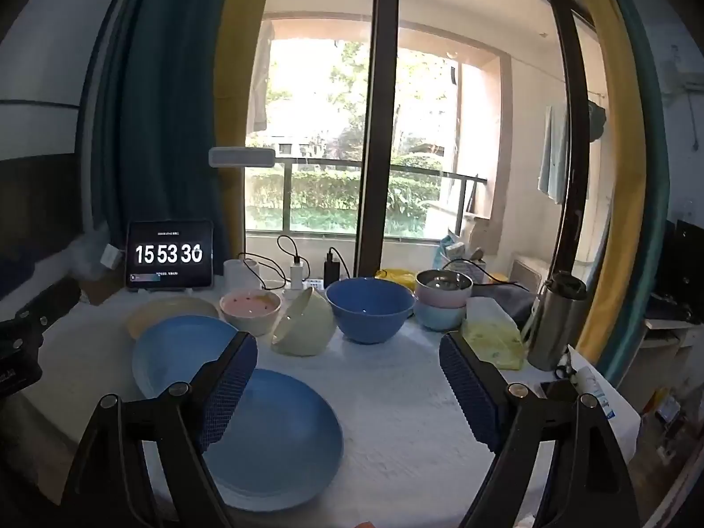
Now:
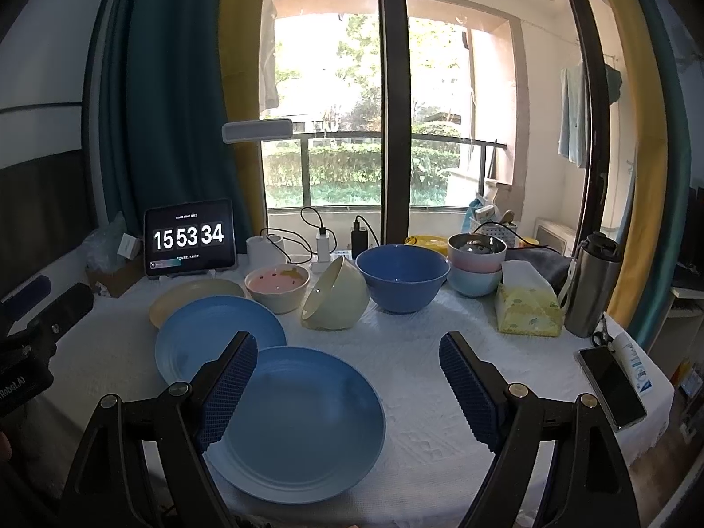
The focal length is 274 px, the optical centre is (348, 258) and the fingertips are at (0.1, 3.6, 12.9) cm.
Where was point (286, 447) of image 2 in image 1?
[251, 461]
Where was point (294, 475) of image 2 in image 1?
[257, 487]
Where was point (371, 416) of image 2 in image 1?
[330, 436]
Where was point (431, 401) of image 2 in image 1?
[391, 425]
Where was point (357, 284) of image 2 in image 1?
[325, 314]
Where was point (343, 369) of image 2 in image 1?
[308, 393]
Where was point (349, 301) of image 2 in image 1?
[317, 329]
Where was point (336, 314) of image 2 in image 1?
[303, 341]
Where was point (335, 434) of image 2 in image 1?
[297, 452]
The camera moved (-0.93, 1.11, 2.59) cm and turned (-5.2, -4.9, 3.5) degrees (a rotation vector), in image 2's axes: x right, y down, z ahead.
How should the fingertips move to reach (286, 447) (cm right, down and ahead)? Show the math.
Match in image 1: (251, 461)
Lens distortion: too large to triangulate
Depth by eye ≈ 22.9 cm
Right of the camera ≈ -6.4 cm
Down from the camera ≈ 19.7 cm
Offset = (right, down, depth) − fingertips = (-6.4, 19.7, 22.9) − (0.1, 3.6, 12.9) = (-6.5, 16.1, 10.0) cm
Between the fingers? no
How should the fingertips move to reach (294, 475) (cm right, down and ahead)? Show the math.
Match in image 1: (257, 487)
Lens distortion: too large to triangulate
Depth by eye ≈ 20.0 cm
Right of the camera ≈ -5.2 cm
Down from the camera ≈ 21.1 cm
Offset = (right, down, depth) − fingertips = (-5.2, 21.1, 20.0) − (0.1, 3.6, 12.9) = (-5.3, 17.5, 7.1) cm
Between the fingers? no
